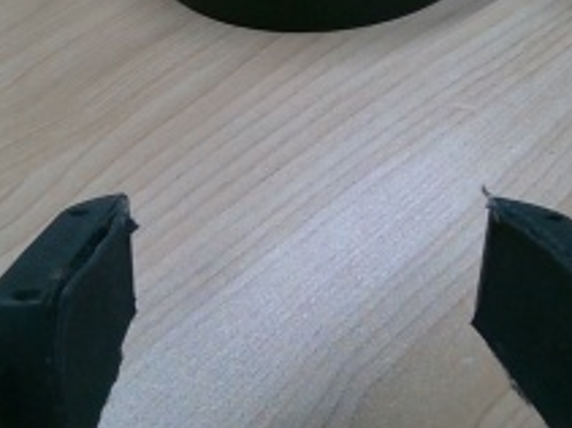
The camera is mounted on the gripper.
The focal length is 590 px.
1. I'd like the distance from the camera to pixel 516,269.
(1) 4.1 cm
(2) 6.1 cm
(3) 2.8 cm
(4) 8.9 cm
(4) 8.9 cm
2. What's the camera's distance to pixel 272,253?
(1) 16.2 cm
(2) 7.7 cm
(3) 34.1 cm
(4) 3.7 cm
(1) 16.2 cm
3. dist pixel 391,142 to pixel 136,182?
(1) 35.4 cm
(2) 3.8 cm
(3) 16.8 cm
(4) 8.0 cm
(4) 8.0 cm
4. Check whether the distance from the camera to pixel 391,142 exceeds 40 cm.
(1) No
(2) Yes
(1) No
